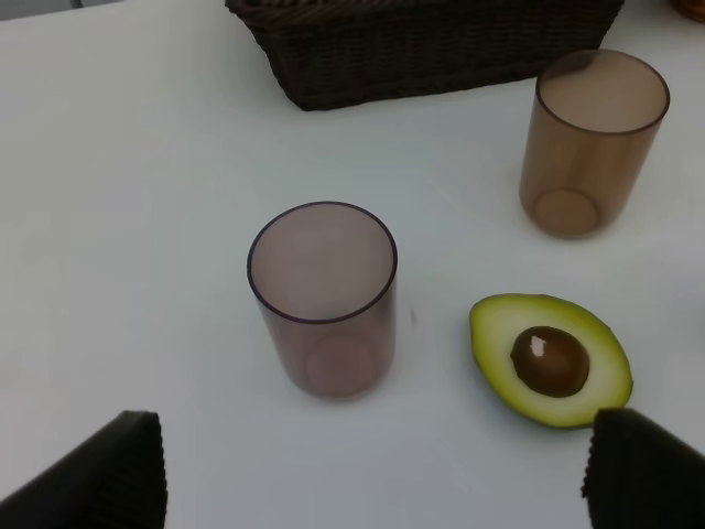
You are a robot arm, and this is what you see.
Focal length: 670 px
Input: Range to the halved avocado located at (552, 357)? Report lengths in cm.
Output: approx. 34.0 centimeters
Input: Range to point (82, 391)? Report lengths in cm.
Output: approx. 39.6 centimeters
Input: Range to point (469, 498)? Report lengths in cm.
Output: approx. 34.8 centimeters
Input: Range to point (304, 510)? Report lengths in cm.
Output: approx. 35.0 centimeters
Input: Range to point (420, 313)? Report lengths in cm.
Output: approx. 41.3 centimeters
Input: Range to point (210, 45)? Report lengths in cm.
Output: approx. 57.5 centimeters
